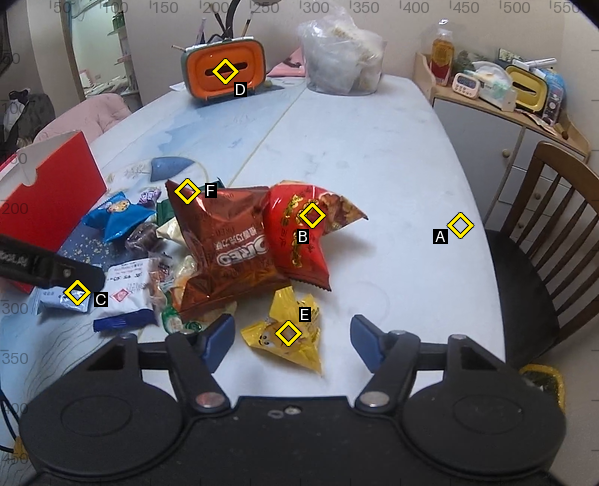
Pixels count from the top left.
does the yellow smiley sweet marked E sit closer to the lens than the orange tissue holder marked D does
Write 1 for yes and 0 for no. 1
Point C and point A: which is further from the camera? point A
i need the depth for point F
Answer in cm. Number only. 17.2
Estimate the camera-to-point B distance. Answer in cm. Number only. 20.1
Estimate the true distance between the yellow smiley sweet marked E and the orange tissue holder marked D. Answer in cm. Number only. 60.7
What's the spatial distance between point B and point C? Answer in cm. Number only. 23.9
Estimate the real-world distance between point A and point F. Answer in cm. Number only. 27.2
